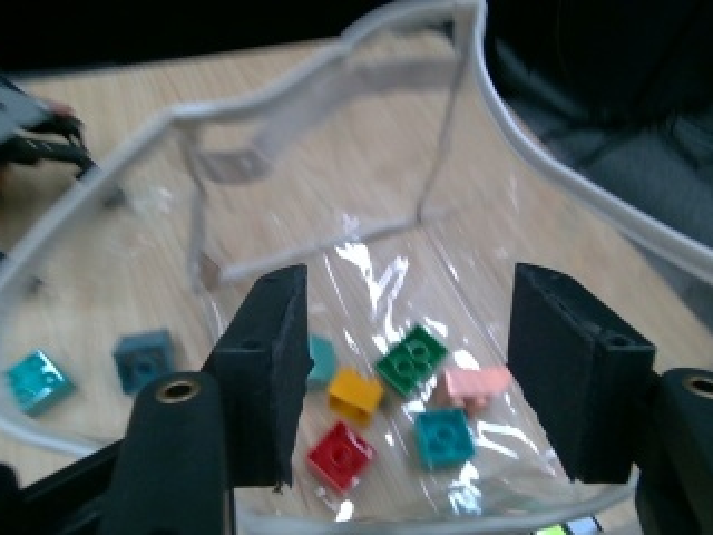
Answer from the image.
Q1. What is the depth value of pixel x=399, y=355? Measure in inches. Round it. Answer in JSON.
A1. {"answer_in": 13}

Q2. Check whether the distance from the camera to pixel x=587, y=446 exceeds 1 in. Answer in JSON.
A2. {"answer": true}

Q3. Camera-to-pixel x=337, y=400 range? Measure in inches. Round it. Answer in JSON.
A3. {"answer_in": 12}

